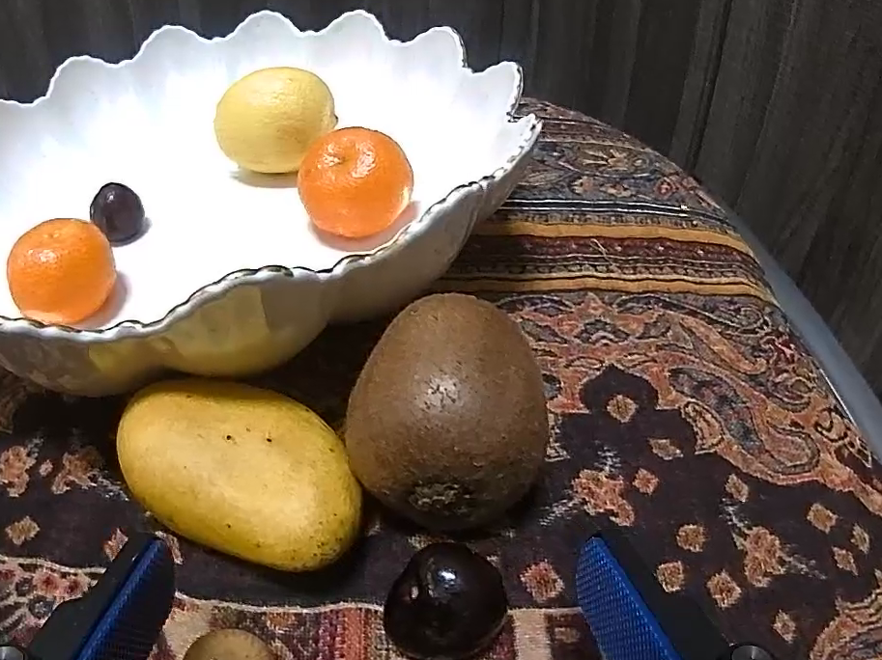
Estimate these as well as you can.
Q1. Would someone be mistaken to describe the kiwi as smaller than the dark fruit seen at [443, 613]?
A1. yes

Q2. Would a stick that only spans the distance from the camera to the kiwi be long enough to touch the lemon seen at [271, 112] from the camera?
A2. no

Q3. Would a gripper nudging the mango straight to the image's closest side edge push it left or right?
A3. left

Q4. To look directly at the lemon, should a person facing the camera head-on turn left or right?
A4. right

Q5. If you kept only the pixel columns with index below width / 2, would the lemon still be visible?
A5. yes

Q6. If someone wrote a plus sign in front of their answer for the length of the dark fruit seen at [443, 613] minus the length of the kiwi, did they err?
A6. yes

